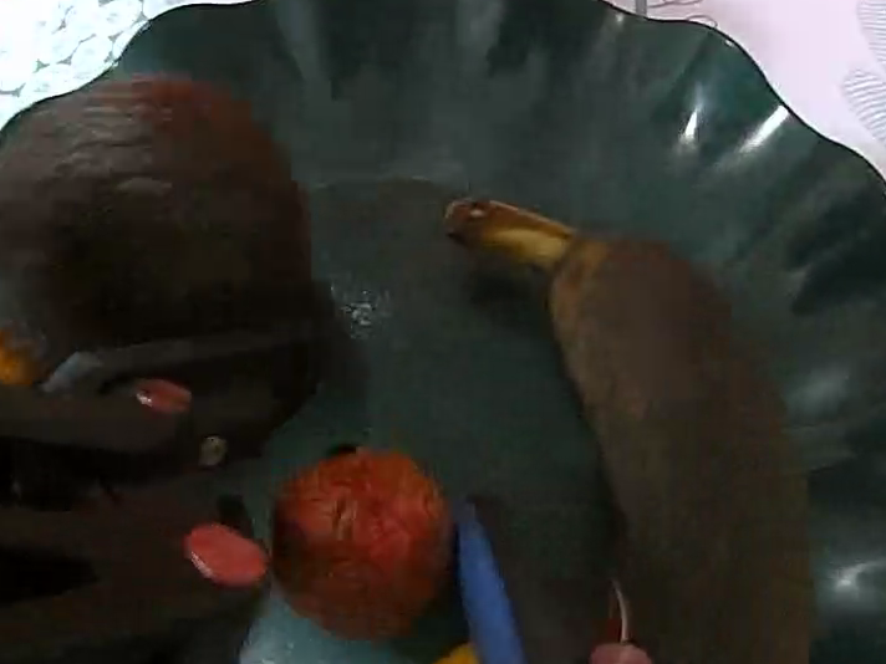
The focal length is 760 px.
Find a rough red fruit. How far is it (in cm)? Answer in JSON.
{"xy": [356, 541], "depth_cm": 11.5}
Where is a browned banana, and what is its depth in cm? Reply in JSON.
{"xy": [673, 448], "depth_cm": 11.1}
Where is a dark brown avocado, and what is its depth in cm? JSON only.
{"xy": [141, 224], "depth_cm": 11.3}
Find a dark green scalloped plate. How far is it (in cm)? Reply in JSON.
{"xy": [723, 112], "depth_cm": 14.6}
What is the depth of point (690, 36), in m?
0.150
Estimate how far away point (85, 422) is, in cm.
7.4
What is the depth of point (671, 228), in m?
0.151
